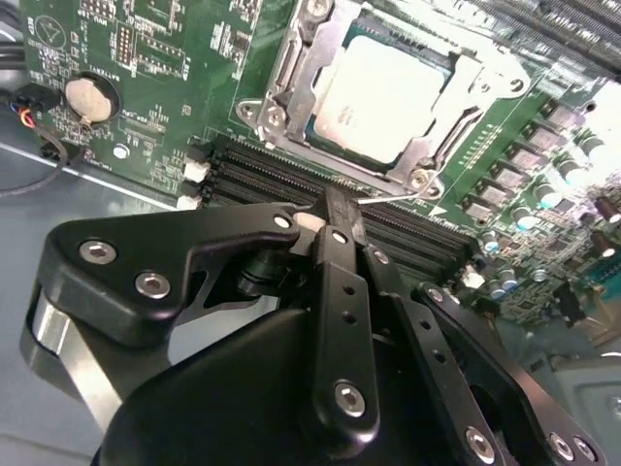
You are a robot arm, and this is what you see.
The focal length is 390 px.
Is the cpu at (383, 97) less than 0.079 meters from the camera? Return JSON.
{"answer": false}
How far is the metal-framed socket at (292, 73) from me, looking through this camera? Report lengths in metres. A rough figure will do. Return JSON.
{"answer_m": 0.15}
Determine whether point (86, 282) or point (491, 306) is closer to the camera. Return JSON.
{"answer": "point (86, 282)"}
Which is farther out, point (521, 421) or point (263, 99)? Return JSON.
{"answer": "point (263, 99)"}
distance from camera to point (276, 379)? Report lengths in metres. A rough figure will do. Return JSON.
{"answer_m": 0.07}
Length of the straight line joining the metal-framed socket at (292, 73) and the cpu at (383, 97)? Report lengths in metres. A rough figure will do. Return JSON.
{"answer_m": 0.04}
